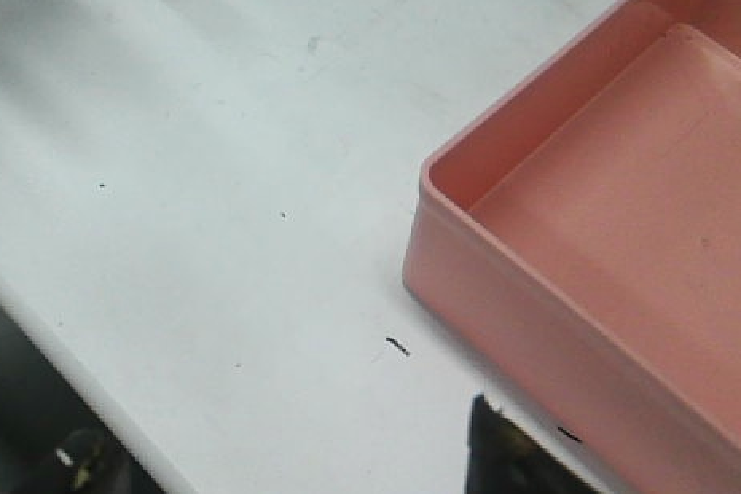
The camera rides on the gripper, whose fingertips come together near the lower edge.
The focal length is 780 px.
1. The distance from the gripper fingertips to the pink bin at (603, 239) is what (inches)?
I estimate 15.6 inches.
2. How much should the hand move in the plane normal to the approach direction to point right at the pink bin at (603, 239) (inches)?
Move the gripper 7.3 inches right and 3.0 inches down.
